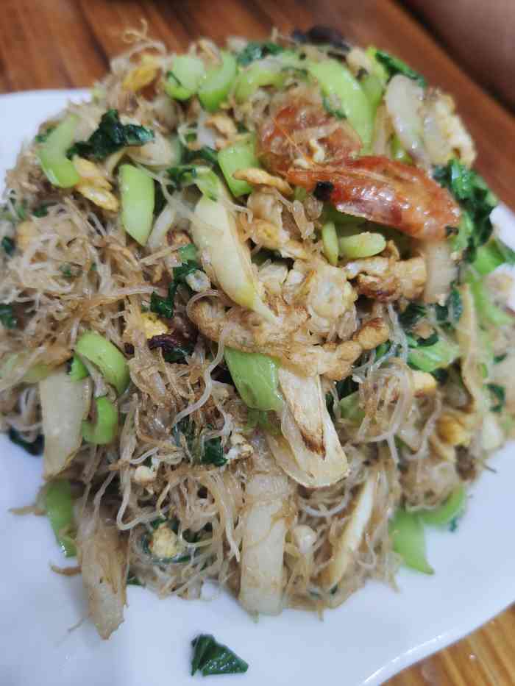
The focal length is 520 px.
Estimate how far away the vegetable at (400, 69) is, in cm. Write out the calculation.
Endpoints: (374, 54), (423, 86)
Physical size ≈ 2.2 cm
Size in pixels = √((423 - 374)² + (86 - 54)²) = 59 px
Distance from the camera = focal length × physical size / size in pixels = 520 × 2.2 / 59 = 19.4 cm
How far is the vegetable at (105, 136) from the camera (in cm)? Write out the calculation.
Endpoints: (67, 156), (143, 125)
Physical size ≈ 2.6 cm
Size in pixels = √((143 - 67)² + (156 - 125)²) = 82 px
Distance from the camera = focal length × physical size / size in pixels = 520 × 2.6 / 82 = 16.5 cm
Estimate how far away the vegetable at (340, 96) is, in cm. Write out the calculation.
Endpoints: (308, 60), (370, 144)
Physical size ≈ 3.3 cm
Size in pixels = √((370 - 308)² + (144 - 60)²) = 104 px
Distance from the camera = focal length × physical size / size in pixels = 520 × 3.3 / 104 = 16.5 cm
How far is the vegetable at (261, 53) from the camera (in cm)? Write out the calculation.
Endpoints: (237, 62), (282, 46)
Physical size ≈ 2.5 cm
Size in pixels = √((282 - 237)² + (62 - 46)²) = 48 px
Distance from the camera = focal length × physical size / size in pixels = 520 × 2.5 / 48 = 27.1 cm
